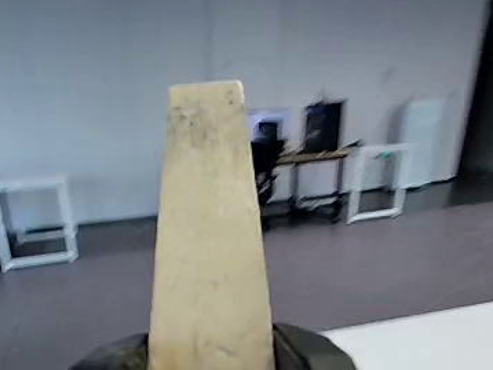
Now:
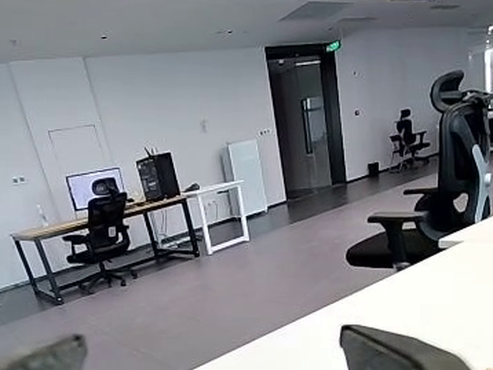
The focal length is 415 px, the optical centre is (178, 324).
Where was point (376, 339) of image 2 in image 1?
on the gripper
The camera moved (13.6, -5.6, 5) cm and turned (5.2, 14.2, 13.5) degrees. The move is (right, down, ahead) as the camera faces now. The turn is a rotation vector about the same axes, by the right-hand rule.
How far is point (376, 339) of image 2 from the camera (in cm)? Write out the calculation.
Match in image 1: it moves with the camera, so can't triangulate
Depth ~ 8.2 cm
